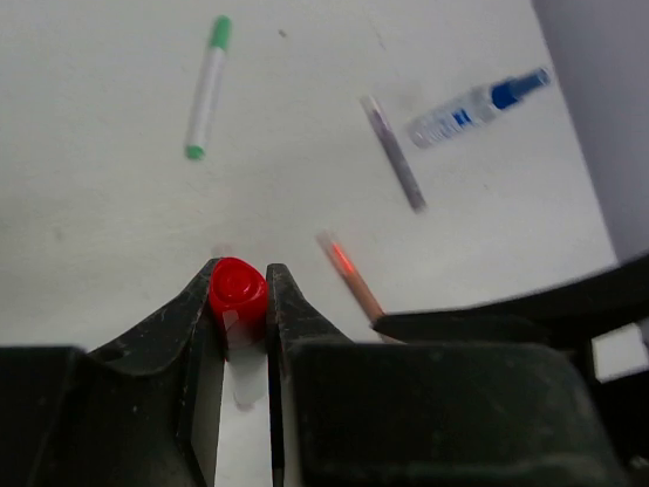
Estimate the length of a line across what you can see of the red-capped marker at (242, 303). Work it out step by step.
Physical size ~ 1.3 cm
Endpoints: (210, 303), (266, 303)
Apparent size = 266 - 210 = 56 px
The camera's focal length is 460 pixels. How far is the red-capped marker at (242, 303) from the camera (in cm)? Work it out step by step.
Depth = focal length * physical size / apparent size = 460 * 1.3 / 56 = 10.7 cm
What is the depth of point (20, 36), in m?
0.310
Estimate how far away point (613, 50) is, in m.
0.564
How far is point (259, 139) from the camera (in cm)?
37.7
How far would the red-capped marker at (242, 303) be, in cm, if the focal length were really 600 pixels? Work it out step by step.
Depth = focal length * physical size / apparent size = 600 * 1.3 / 56 = 13.9 cm
